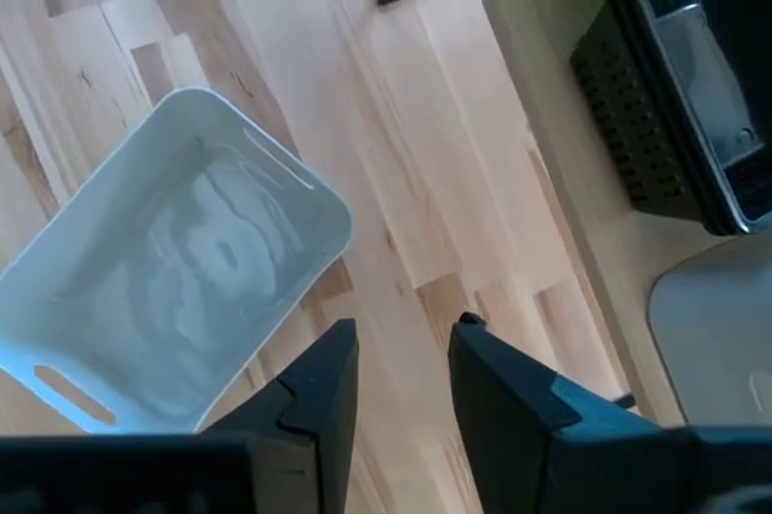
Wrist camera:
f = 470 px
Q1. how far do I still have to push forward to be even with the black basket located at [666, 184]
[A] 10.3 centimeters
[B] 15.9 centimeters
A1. [A] 10.3 centimeters

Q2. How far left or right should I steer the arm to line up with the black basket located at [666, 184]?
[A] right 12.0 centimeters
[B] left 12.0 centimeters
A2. [A] right 12.0 centimeters

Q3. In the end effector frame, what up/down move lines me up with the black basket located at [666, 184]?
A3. Up 1.5 centimeters.

